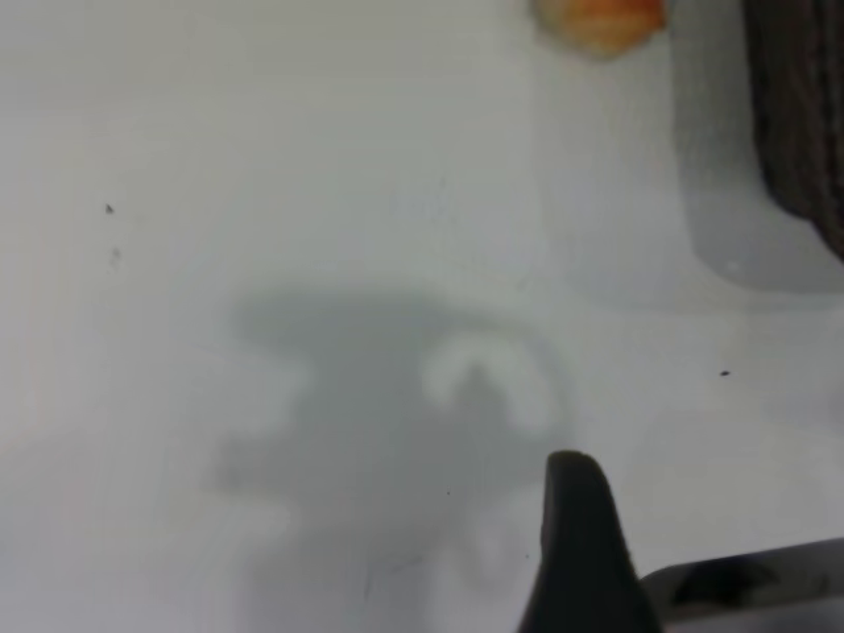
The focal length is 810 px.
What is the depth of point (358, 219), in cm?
38.0
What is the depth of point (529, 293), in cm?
38.4
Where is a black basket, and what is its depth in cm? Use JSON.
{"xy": [799, 119], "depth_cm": 30.5}
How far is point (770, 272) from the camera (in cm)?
39.1
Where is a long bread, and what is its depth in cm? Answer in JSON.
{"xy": [600, 21], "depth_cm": 35.6}
